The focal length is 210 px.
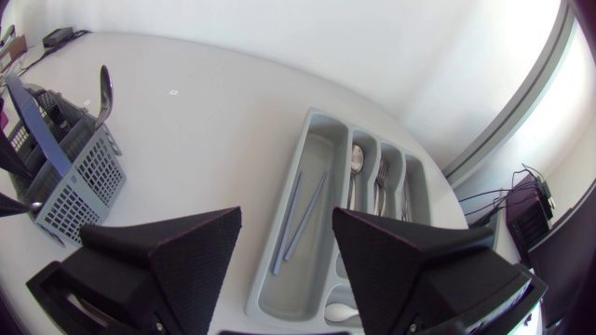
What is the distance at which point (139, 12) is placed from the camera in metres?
0.481

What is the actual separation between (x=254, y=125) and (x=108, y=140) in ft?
0.880

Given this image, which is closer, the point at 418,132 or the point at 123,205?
the point at 123,205

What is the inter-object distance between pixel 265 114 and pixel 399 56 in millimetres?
435

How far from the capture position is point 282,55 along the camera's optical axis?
1.932 feet

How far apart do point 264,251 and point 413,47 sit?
63.1 centimetres

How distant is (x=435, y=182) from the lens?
0.472m

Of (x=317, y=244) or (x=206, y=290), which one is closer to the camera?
(x=206, y=290)

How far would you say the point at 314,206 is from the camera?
0.331 m

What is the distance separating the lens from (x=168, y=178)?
0.937 ft

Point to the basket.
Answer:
[75,177]

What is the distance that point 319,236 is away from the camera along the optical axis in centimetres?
29.4

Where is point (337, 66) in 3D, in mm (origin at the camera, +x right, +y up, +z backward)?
(145, 272, -586)

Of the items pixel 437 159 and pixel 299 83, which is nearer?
pixel 299 83

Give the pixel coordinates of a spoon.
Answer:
(356, 161)

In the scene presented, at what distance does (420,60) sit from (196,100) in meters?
0.624

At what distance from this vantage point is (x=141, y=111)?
1.125ft

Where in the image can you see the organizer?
(312, 126)

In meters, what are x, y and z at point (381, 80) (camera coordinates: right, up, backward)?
(0.287, 0.239, -0.588)

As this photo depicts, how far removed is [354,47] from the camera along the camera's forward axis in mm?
531
